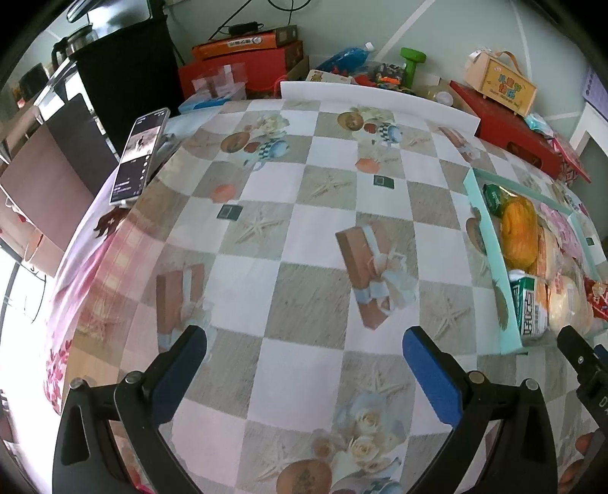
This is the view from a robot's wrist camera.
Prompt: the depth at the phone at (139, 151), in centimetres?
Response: roughly 25.4 cm

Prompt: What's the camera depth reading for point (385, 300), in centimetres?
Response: roughly 18.2 cm

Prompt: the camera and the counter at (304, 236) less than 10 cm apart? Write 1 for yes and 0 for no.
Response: 0

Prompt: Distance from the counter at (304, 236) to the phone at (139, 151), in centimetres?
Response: roughly 28.3 cm

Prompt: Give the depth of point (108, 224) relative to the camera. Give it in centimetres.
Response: roughly 24.0 cm

